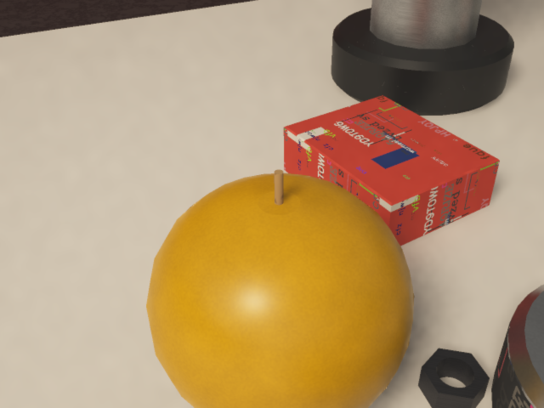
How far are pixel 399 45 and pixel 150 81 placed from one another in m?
0.17

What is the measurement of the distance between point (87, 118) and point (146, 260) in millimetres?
149

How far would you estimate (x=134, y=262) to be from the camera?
26.8 centimetres

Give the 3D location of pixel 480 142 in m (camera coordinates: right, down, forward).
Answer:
(0.120, -0.035, 0.349)

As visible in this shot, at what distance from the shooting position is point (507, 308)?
24.1cm

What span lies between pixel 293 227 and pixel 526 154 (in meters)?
0.22

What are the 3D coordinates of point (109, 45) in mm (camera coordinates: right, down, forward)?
(-129, -126, 482)

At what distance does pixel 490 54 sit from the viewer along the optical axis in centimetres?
36.4

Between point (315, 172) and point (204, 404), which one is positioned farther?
point (315, 172)

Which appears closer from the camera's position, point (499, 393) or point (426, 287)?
point (499, 393)

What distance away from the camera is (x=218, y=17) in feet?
1.75

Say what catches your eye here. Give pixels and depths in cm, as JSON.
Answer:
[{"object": "nut", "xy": [455, 370], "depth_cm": 21.2}]

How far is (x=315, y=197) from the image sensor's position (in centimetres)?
17.5

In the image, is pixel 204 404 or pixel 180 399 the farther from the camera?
pixel 180 399

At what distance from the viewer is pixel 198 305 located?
158 millimetres

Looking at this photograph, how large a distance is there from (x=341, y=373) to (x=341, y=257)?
3.0 cm

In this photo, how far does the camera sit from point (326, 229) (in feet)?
0.54

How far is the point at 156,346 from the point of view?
0.578ft
